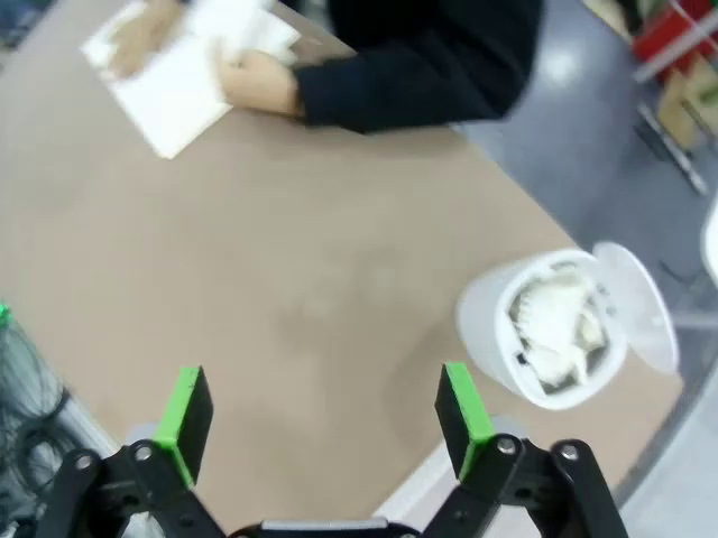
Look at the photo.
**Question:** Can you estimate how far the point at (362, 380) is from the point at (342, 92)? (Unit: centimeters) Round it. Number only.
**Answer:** 32

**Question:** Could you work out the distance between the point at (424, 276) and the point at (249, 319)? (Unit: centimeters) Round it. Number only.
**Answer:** 21

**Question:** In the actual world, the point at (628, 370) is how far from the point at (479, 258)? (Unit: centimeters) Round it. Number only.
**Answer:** 27

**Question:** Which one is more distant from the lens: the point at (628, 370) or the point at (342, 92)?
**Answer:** point at (628, 370)

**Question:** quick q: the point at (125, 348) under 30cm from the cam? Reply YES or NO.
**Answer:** NO

